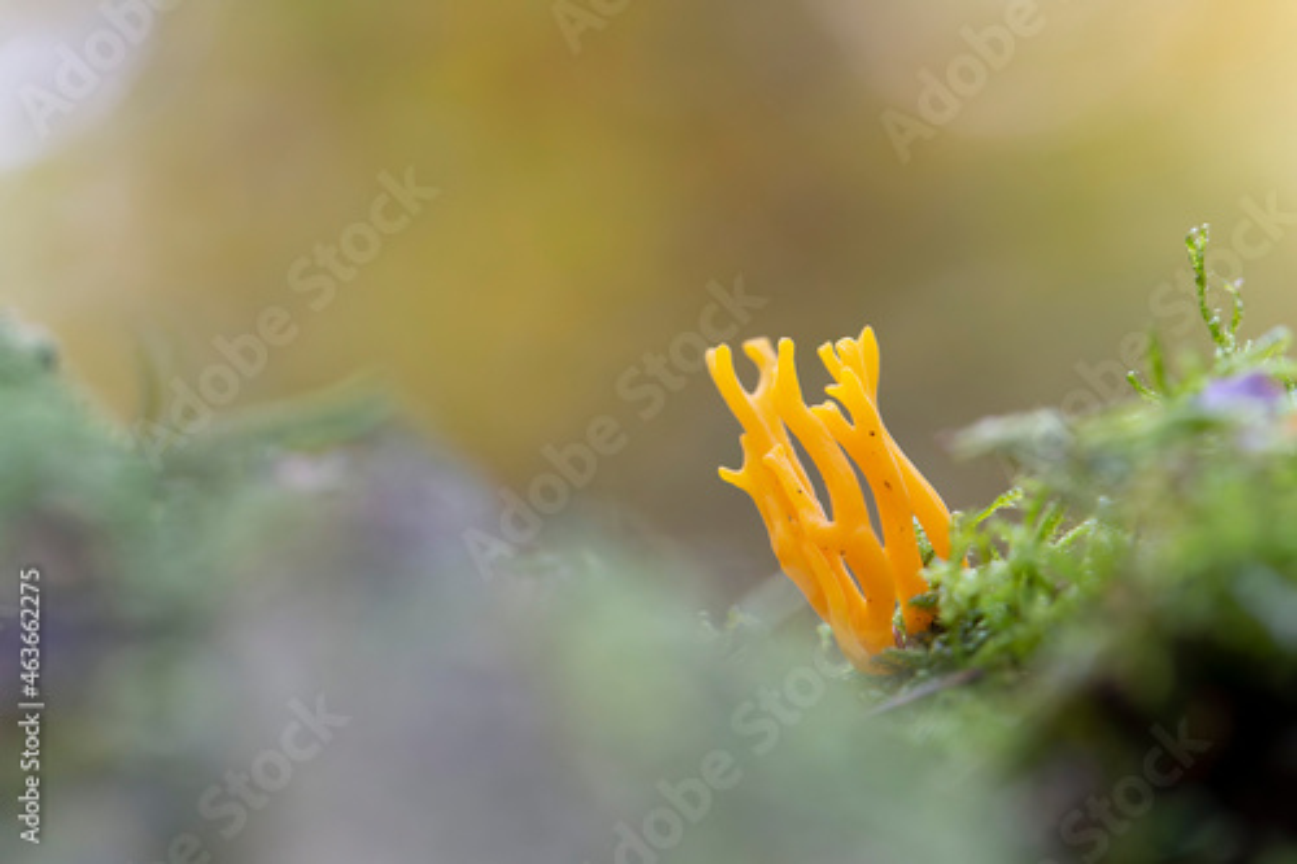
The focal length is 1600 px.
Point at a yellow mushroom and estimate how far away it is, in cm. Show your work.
Location: (836, 455)
Endpoints: (769, 341), (893, 642)
Span in the image = sqrt((893 - 769)^2 + (642 - 341)^2) = 326 px
Real span: about 4.6 cm
Depth = focal length * real span / span in the image = 1600 * 4.6 / 326 = 22.6 cm
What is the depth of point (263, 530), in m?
0.163
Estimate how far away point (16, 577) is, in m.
0.162
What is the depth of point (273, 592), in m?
0.158
